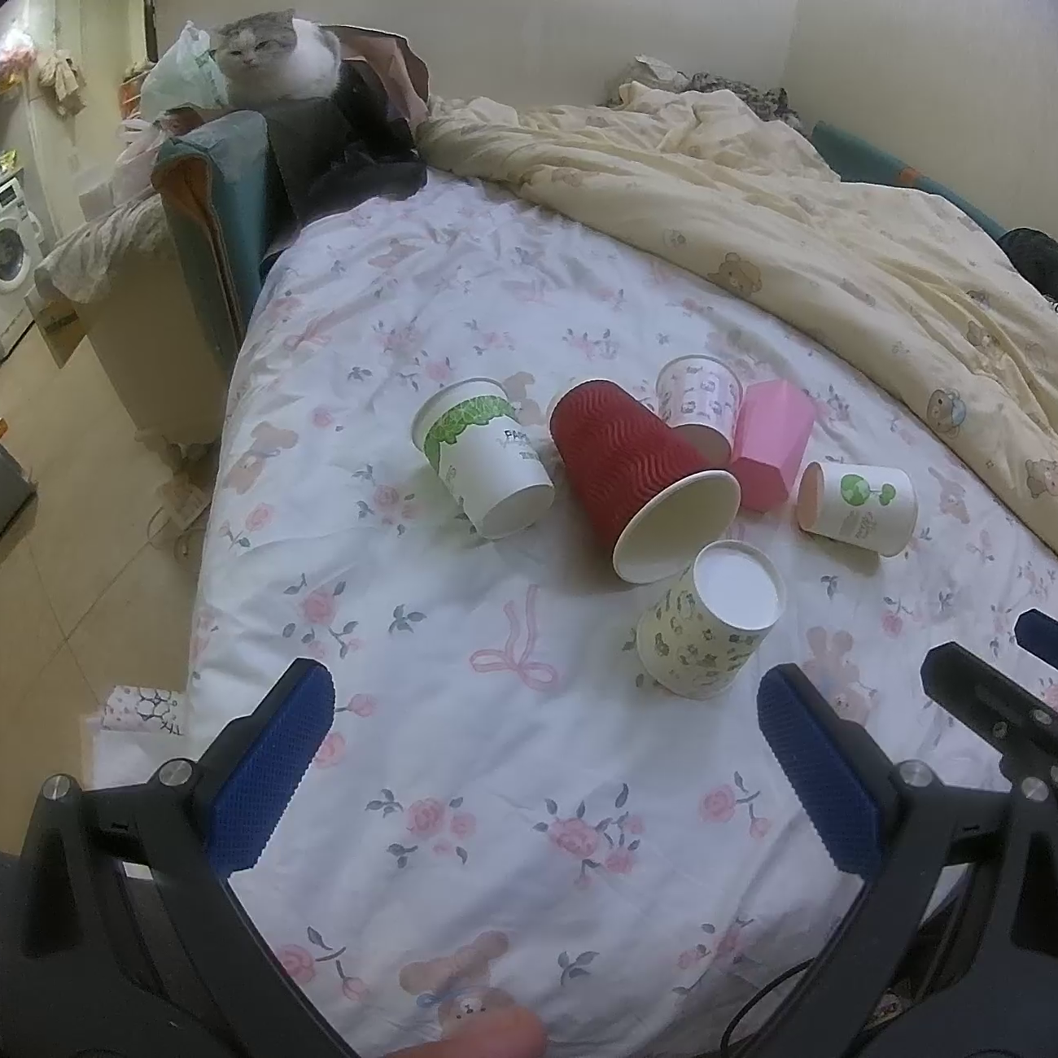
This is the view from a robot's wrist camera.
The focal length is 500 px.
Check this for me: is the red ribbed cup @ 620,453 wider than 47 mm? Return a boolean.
True
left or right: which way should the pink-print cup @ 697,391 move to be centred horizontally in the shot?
Left
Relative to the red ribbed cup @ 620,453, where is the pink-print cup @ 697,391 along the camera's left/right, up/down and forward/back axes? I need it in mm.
64 mm to the right; 53 mm up; 52 mm forward
